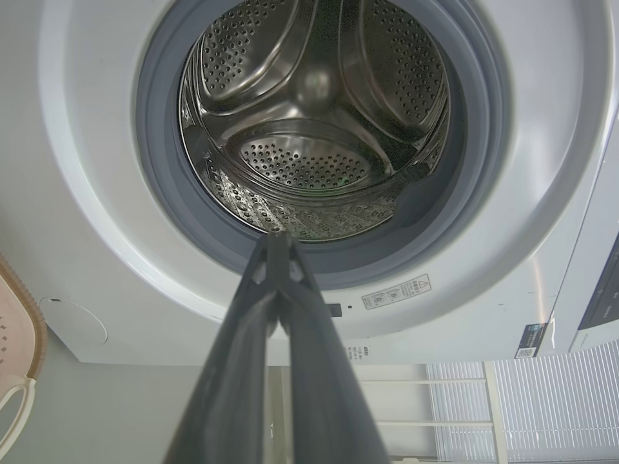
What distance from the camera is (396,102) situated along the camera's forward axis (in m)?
0.635

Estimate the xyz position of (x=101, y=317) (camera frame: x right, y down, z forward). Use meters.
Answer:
(-0.304, 0.126, 0.444)

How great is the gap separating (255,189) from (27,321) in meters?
0.485

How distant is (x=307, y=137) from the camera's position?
2.257 feet

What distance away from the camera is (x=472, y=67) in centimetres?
25.8

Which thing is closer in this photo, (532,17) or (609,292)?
(532,17)

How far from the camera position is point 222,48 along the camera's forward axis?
594 mm

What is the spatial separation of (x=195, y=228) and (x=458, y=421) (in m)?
2.224

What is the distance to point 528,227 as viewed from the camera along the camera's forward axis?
0.330 metres

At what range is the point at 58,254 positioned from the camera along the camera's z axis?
0.378 metres

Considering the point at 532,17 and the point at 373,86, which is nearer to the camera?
the point at 532,17

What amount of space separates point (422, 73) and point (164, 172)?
503 millimetres

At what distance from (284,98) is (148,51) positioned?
40.1 centimetres

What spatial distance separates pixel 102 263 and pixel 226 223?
6.39 inches

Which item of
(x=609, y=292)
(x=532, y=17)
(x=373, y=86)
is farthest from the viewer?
(x=373, y=86)

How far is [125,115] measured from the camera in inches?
11.61

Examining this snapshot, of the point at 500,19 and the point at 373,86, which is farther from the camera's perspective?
the point at 373,86

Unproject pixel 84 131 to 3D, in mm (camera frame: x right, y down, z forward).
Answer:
(-229, -102, 303)

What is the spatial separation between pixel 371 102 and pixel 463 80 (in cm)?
39.3

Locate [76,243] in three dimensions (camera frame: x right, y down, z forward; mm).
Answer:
(-284, 15, 365)

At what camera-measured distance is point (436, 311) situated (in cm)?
39.6

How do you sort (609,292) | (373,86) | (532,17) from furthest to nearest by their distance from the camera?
1. (373,86)
2. (609,292)
3. (532,17)

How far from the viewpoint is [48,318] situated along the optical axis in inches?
17.93
